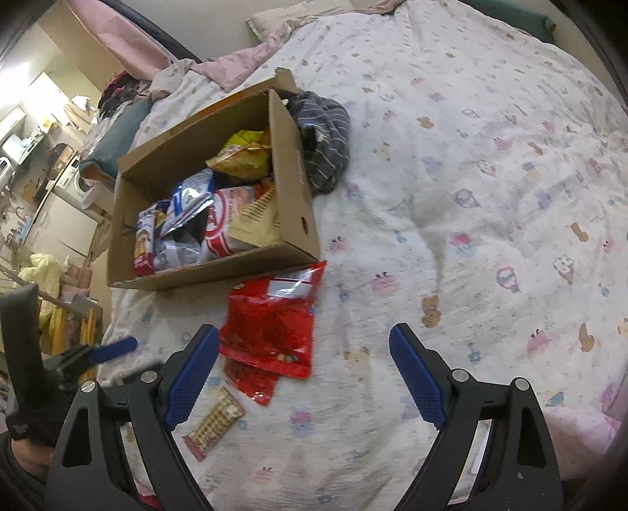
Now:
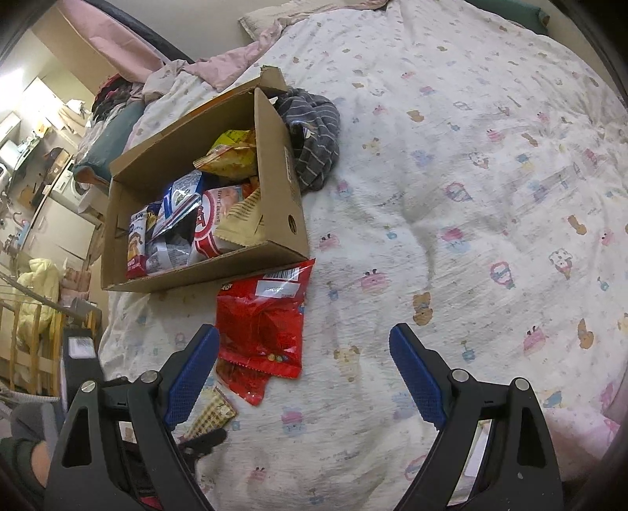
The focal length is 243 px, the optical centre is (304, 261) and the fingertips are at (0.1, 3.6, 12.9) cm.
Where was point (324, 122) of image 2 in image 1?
[335, 126]
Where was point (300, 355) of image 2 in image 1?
[310, 355]
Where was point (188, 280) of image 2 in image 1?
[196, 278]
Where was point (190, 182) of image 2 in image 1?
[201, 181]
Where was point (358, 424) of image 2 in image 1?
[367, 424]
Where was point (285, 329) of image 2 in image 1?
[296, 330]
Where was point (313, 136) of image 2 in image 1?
[325, 139]
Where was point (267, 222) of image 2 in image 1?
[282, 223]
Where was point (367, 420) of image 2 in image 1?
[375, 420]
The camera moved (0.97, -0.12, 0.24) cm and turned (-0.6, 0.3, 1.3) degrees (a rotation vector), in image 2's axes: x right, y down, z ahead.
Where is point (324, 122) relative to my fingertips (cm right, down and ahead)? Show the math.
Same point in image 1: (335, 126)
Lens distortion: too large to triangulate
Estimated depth ≈ 27.8 cm
Right of the camera ≈ 2.6 cm
Down from the camera ≈ -18.1 cm
From the fingertips = (right, down, depth) − fingertips = (2.6, -18.1, 27.8) − (0.1, 3.6, 12.9) = (2.5, -21.7, 14.9) cm
If I closed now, would that point be between the fingertips? no
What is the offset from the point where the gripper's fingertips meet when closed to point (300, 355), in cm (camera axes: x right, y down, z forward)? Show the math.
Same point in image 1: (310, 355)
Lens distortion: small
Corrected for the turn = (310, 355) rotated by (0.6, -0.3, -1.3) degrees = (311, 352)
Parallax in x = 311 − 300 = 11 px
Pixels from centre = 311 − 304 = 7 px
Depth = (focal length × move right − pixels from centre × move ahead) / parallax = (243 × 0.97 − 7 × 0.24) / 11 = (235.71 − 1.68) / 11 = 234.03 / 11 = 21.3 cm
Right of the camera ≈ -0.4 cm
Down from the camera ≈ 8.6 cm
From the fingertips = (right, down, depth) − fingertips = (-0.4, 8.6, 21.3) − (0.1, 3.6, 12.9) = (-0.5, 5.0, 8.4) cm
If I closed now, would that point be between the fingertips? no
